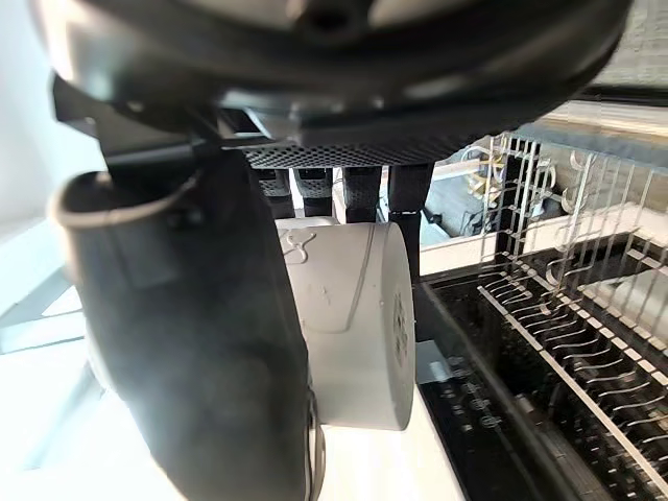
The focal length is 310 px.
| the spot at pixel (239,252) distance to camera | 56 mm |
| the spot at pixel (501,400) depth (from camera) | 417 mm |
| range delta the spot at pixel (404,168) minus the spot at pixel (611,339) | -352 mm |
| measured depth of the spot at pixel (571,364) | 454 mm |
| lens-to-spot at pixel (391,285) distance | 99 mm |
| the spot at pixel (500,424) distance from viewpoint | 388 mm |
